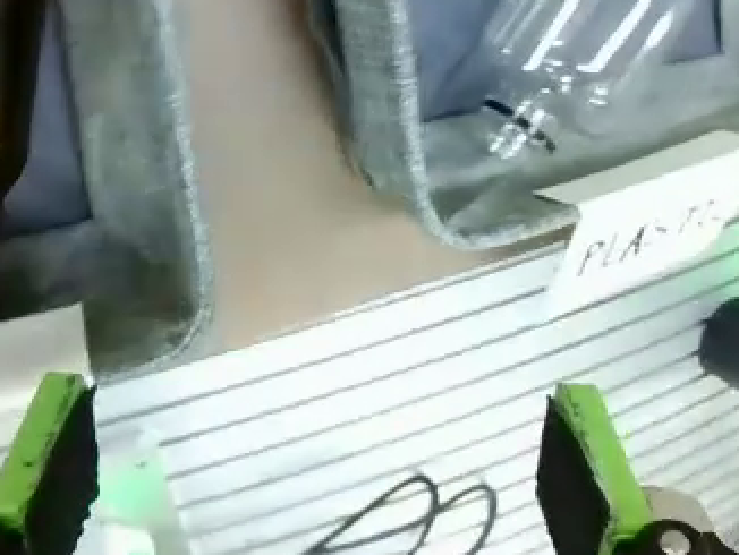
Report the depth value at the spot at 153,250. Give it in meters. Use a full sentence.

Seen from the camera, the spot at 153,250 lies at a depth of 0.352 meters.

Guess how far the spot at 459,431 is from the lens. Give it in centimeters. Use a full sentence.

The z-distance from the camera to the spot at 459,431 is 66.7 centimeters.

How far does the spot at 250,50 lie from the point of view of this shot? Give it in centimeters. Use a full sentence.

From the lens, the spot at 250,50 is about 37.0 centimeters away.

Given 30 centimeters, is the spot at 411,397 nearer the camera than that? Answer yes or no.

No

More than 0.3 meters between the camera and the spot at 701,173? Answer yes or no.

Yes

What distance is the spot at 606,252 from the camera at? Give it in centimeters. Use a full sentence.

The spot at 606,252 lies at roughly 39.9 centimeters from the camera.

